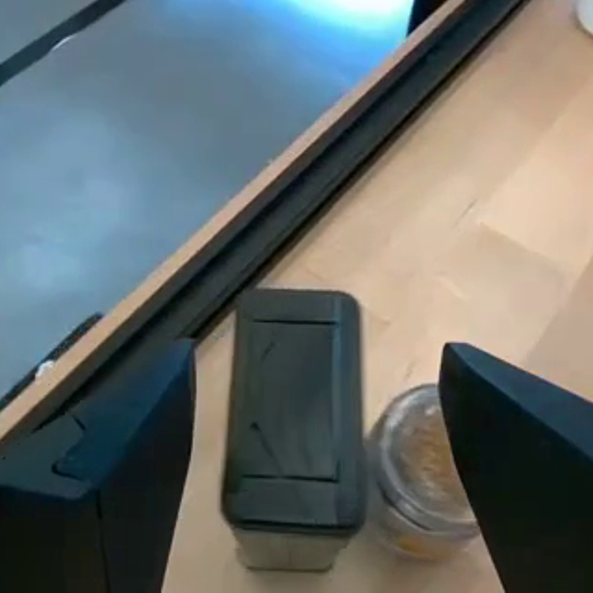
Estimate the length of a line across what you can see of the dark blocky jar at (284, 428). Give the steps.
True size ≈ 3.0 cm
Edges: (229, 425), (362, 433)
Size in pixels = √((362 - 229)² + (433 - 425)²) = 133 px
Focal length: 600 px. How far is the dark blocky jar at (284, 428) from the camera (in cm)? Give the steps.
Depth = focal length · true size / size in pixels = 600 · 3.0 / 133 = 13.5 cm
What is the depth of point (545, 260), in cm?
25.3
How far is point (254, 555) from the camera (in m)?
0.160
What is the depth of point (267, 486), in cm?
12.7
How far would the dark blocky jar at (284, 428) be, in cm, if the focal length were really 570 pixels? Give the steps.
Depth = focal length · true size / size in pixels = 570 · 3.0 / 133 = 12.9 cm
